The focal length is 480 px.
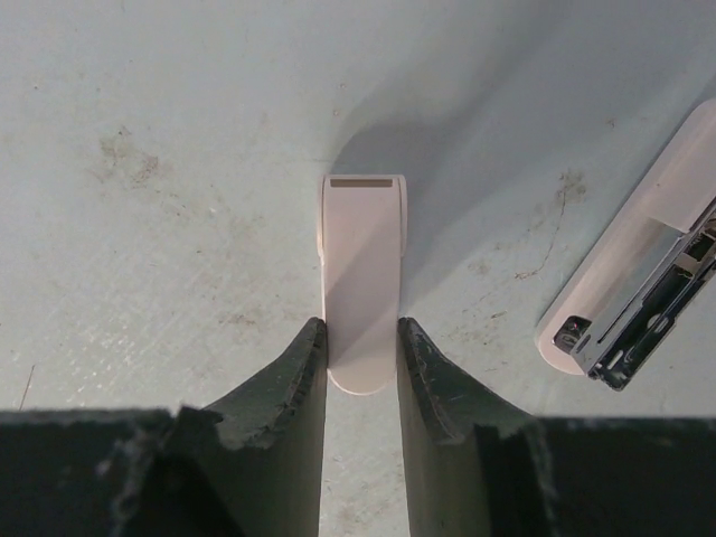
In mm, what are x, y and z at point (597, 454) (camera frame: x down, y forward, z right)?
(13, 32, 16)

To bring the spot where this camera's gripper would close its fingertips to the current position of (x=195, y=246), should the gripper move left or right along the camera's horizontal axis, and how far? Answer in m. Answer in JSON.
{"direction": "left", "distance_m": 0.058}

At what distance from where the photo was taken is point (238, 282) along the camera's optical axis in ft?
0.575

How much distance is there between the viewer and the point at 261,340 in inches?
7.27

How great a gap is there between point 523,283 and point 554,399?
0.056 m

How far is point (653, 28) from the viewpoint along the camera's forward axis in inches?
5.65

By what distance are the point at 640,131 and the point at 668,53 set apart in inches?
0.94

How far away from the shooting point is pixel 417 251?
171 mm

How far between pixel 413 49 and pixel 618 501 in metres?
0.142

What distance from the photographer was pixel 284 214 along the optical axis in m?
0.166

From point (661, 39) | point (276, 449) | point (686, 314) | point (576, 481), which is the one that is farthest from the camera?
point (686, 314)

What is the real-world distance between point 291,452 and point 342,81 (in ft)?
0.377

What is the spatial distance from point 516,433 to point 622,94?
0.488 feet

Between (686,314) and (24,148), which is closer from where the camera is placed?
(24,148)

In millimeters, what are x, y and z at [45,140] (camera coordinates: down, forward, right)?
(-41, 156, -101)

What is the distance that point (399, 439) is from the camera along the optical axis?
20.3 centimetres

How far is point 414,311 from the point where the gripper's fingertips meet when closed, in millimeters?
37

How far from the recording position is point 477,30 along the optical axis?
0.144 m

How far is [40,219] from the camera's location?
166 millimetres

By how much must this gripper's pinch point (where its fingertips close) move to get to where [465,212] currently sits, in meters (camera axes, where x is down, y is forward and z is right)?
(-0.038, 0.016, 0.036)

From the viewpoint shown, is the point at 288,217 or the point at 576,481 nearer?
the point at 576,481

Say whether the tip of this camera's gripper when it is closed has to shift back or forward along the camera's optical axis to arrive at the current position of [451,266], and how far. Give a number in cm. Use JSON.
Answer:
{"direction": "forward", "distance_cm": 2.4}

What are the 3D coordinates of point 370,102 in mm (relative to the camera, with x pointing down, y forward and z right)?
(-52, 152, 4)

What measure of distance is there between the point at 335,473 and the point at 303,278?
9.4 cm

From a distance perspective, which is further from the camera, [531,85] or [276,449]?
[531,85]

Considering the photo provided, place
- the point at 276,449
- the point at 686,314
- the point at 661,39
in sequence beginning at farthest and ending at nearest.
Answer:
the point at 686,314, the point at 661,39, the point at 276,449

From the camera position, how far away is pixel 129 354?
187mm
